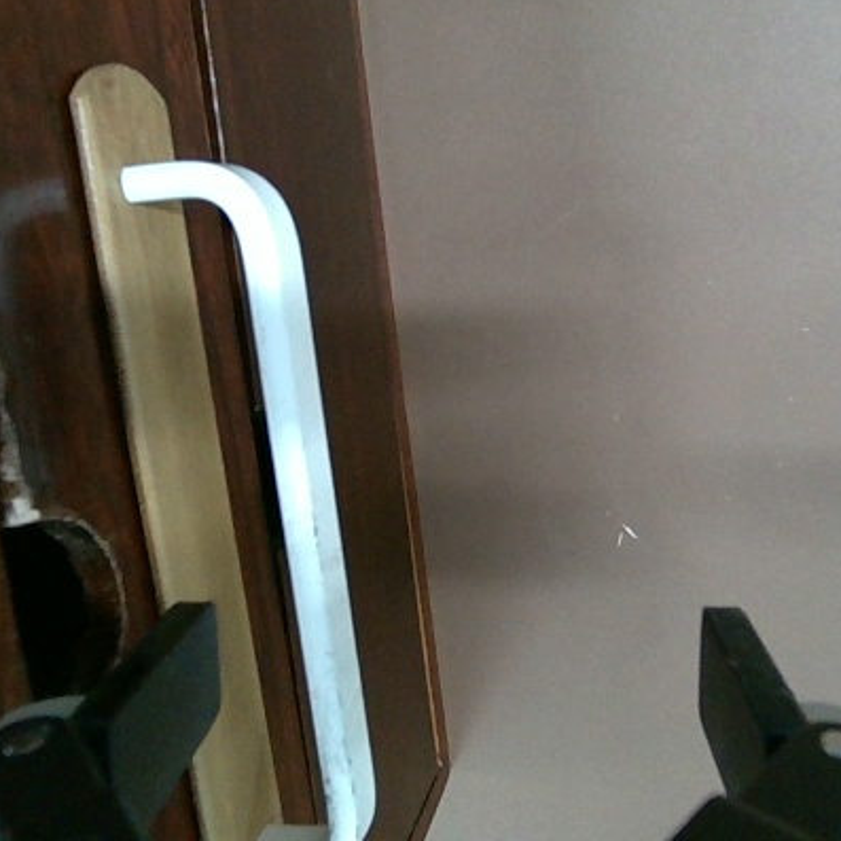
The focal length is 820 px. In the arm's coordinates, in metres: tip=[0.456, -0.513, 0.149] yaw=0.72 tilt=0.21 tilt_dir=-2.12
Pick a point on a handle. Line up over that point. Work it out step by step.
Handle: at (253, 204)
Going straight down, the gripper lands at: (568, 439)
Offset right in the image ≈ -0.041 m
Offset up in the image ≈ 0.089 m
Image right, in the arm's axes = (cos(yaw), sin(yaw)) = (cos(0.72), sin(0.72)) = (0.752, 0.659)
Image up, in the arm's axes = (-sin(yaw), cos(yaw)) = (-0.659, 0.752)
Move = offset right · image right + offset up · image up = -0.041 · (0.752, 0.659) + 0.089 · (-0.659, 0.752) = (-0.089, 0.040) m
New position = tip + move = (0.456, -0.513) + (-0.089, 0.040) = (0.367, -0.473) m
Distance to move = √((-0.089)² + 0.040²) = 0.098 m
Lined up before moving (within 0.02 m)? 0.098 ≥ 0.02, so no
